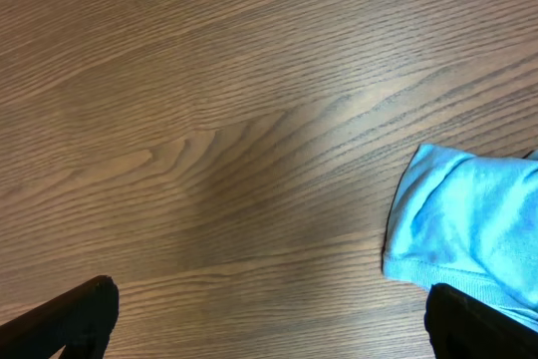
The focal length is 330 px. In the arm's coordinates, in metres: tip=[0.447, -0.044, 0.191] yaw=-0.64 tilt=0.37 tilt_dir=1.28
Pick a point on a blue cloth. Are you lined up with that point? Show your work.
Blue cloth: at (488, 234)
Going straight down, the gripper lands at: (302, 195)
Error right in the picture ≈ 0.157 m
Error up in the picture ≈ -0.028 m
Picture right, in the arm's axes = (cos(yaw), sin(yaw)) = (cos(-0.64), sin(-0.64)) = (0.802, -0.597)
Picture up, in the arm's axes = (-sin(yaw), cos(yaw)) = (0.597, 0.802)
Move = error right × picture right + error up × picture up = 0.157 × (0.802, -0.597) + (-0.028) × (0.597, 0.802) = (0.109, -0.116) m
Target = tip + move = (0.447, -0.044) + (0.109, -0.116) = (0.556, -0.160) m
Distance to move = √(0.109² + (-0.116)²) = 0.159 m
Lined up (within 0.02 m)? 0.159 ≥ 0.02, so no
